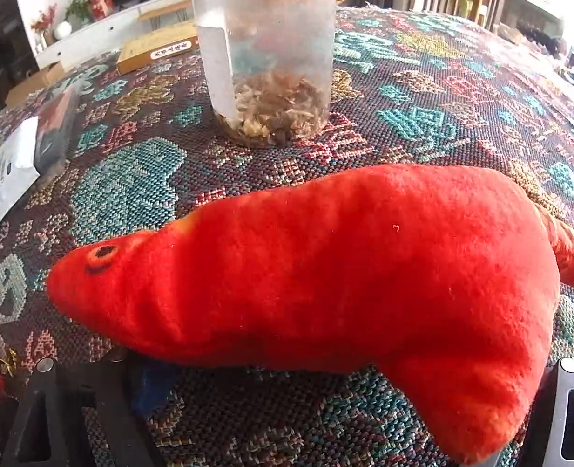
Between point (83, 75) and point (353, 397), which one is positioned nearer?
point (353, 397)

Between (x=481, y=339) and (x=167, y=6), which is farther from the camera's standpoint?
(x=167, y=6)

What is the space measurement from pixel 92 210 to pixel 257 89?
132 millimetres

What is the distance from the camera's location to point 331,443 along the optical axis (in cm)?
8.7

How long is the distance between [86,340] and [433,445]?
0.537 ft

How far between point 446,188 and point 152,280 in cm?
7.4

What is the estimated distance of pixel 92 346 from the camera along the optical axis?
11.1 cm

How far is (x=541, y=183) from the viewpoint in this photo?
149mm

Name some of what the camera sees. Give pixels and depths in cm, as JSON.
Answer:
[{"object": "orange-red plush fish", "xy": [354, 272], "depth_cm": 5.8}]

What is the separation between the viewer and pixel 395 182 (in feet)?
0.206

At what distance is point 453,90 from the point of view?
224mm

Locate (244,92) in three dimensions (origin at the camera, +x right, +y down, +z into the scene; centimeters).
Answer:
(-2.6, -8.1, 15.0)

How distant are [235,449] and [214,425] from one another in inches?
0.49

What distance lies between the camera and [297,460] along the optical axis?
0.084 meters

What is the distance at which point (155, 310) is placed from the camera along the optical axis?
0.062m

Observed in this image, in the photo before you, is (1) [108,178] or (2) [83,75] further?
(2) [83,75]

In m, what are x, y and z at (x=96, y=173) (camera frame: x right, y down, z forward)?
(-0.145, -0.042, 0.179)

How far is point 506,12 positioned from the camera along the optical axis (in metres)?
1.609
